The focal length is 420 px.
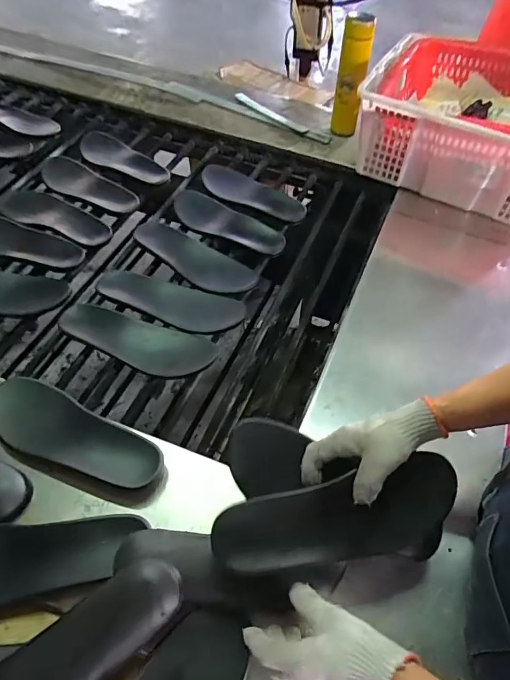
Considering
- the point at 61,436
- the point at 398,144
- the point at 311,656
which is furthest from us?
the point at 398,144

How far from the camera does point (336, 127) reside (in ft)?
3.49

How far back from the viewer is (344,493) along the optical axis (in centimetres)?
44.2

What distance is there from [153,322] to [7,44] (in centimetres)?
105.3

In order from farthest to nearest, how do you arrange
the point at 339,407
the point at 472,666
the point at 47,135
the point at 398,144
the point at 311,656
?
the point at 47,135, the point at 398,144, the point at 339,407, the point at 472,666, the point at 311,656

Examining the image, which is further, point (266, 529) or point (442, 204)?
point (442, 204)

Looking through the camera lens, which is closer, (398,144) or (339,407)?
(339,407)

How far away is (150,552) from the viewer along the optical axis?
0.47m

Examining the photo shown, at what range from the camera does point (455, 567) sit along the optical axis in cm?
48.5

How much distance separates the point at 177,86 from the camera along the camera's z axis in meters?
1.18

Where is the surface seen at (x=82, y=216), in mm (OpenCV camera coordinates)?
(-346, -239, 935)

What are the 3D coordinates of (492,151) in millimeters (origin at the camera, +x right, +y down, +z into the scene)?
(445, -343, 817)

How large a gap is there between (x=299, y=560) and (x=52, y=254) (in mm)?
715

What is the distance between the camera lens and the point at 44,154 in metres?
1.08

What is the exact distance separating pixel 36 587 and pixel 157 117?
106.1 centimetres

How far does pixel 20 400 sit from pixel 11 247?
0.37m

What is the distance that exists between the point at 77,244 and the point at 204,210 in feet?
0.86

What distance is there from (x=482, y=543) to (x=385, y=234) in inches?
25.32

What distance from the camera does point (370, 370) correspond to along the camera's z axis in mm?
696

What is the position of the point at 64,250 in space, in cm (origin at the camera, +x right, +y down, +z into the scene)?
(-35.3, -15.9, 85.6)

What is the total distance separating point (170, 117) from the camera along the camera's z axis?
1131 millimetres

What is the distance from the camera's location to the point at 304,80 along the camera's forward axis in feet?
4.73

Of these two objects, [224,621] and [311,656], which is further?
[224,621]
